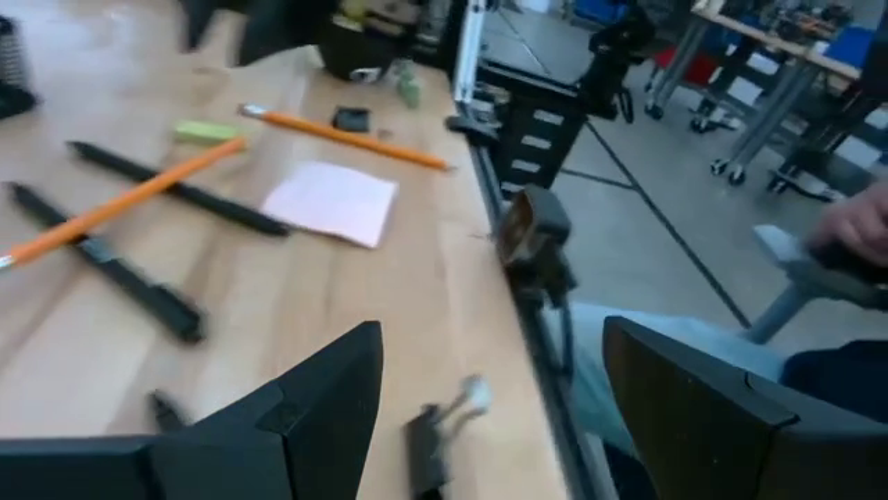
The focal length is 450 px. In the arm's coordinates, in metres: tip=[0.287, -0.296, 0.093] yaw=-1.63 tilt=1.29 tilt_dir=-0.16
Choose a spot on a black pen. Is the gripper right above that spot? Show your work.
Black pen: pixel (100, 157)
Where the gripper would land: below the picture
Gap right in the picture ≈ -0.193 m
Gap up in the picture ≈ 0.170 m
Picture right, in the arm's axes = (cos(yaw), sin(yaw)) = (cos(-1.63), sin(-1.63)) = (-0.059, -0.998)
Picture up, in the arm's axes = (-sin(yaw), cos(yaw)) = (0.998, -0.059)
Move = gap right * picture right + gap up * picture up = -0.193 * (-0.059, -0.998) + 0.170 * (0.998, -0.059) = (0.181, 0.183) m
Target = tip + move = (0.287, -0.296) + (0.181, 0.183) = (0.468, -0.113) m
Length of the move = sqrt(0.181^2 + 0.183^2) = 0.257 m
Lined up (within 0.02 m)? 0.257 >= 0.02, so no
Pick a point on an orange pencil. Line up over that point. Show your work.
Orange pencil: pixel (65, 231)
Where the gripper would land: below the picture
Gap right in the picture ≈ -0.165 m
Gap up in the picture ≈ 0.094 m
Picture right, in the arm's axes = (cos(yaw), sin(yaw)) = (cos(-1.63), sin(-1.63)) = (-0.059, -0.998)
Picture up, in the arm's axes = (-sin(yaw), cos(yaw)) = (0.998, -0.059)
Move = gap right * picture right + gap up * picture up = -0.165 * (-0.059, -0.998) + 0.094 * (0.998, -0.059) = (0.104, 0.159) m
Target = tip + move = (0.287, -0.296) + (0.104, 0.159) = (0.391, -0.137) m
Length of the move = sqrt(0.104^2 + 0.159^2) = 0.190 m
Already lined up (within 0.02 m)? 0.190 >= 0.02, so no
